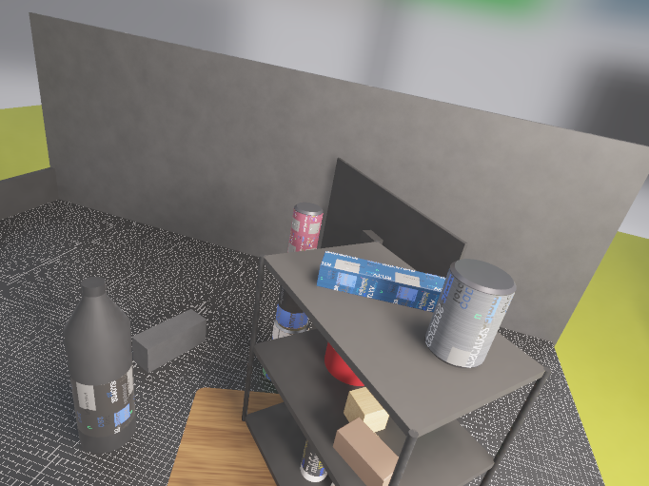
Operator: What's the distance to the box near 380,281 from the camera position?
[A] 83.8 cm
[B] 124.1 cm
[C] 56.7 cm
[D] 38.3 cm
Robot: C
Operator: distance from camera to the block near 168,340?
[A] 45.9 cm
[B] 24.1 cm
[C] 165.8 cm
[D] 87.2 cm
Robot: D
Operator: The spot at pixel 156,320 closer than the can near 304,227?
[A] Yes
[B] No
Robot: B
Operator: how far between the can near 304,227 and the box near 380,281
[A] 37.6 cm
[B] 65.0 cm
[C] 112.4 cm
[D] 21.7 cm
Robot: D
